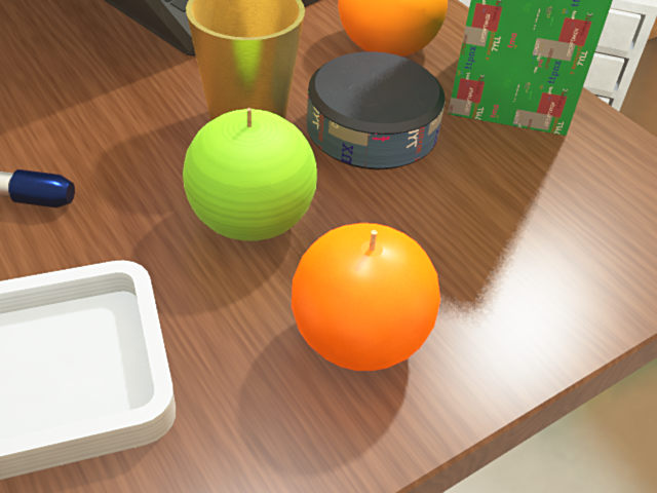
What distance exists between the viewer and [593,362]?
1.259 feet

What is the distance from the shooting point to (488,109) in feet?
1.675

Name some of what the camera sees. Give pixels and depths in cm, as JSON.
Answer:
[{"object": "cup", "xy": [245, 60], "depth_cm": 43.3}, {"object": "plug", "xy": [37, 188], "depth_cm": 42.5}, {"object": "can", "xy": [374, 110], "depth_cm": 46.1}]

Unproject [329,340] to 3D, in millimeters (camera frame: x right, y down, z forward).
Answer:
(0, 41, 339)

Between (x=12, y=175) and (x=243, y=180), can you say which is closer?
(x=243, y=180)

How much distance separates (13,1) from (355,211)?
33.6 centimetres

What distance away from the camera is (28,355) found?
36.4 centimetres

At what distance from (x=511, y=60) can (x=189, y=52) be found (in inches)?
8.79

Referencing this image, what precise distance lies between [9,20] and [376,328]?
405 mm

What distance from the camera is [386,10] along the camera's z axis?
0.517 m

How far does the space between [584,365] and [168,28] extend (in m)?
0.338

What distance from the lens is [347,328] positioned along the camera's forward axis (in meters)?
0.332

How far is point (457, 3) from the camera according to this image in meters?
0.629

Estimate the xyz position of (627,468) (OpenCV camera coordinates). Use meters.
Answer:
(0.497, 0.369, 1.292)

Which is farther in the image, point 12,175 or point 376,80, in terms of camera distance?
point 376,80

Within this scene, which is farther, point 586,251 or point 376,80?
point 376,80

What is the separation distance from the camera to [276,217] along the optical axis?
39.5 cm

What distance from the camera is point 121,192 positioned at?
0.450 metres
